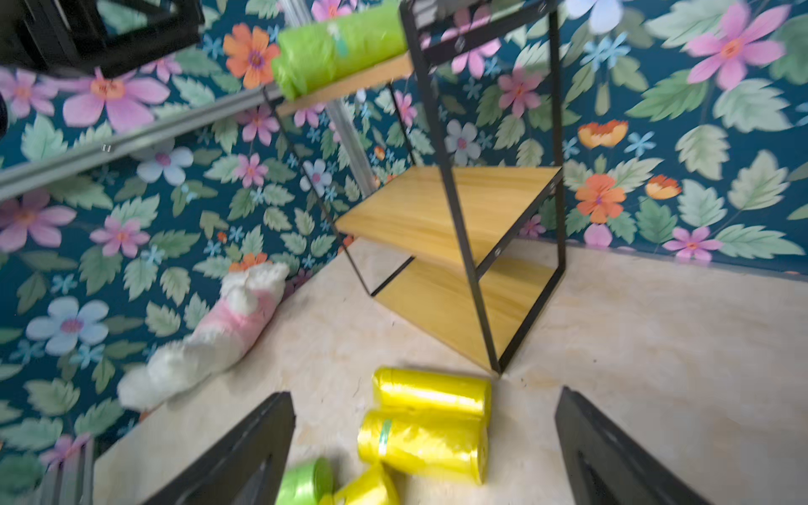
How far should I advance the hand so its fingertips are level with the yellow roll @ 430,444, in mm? 105 mm
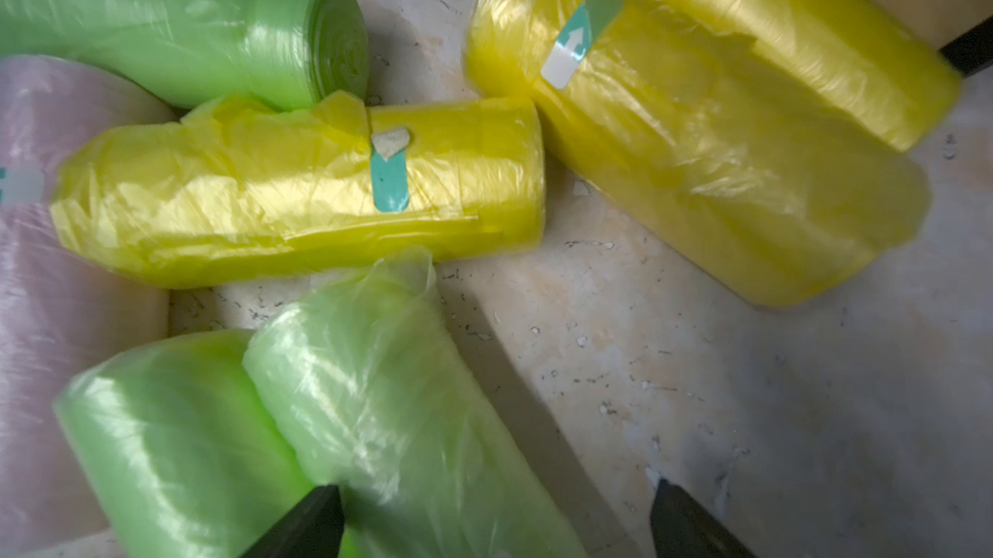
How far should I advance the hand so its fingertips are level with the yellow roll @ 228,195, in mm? 40 mm
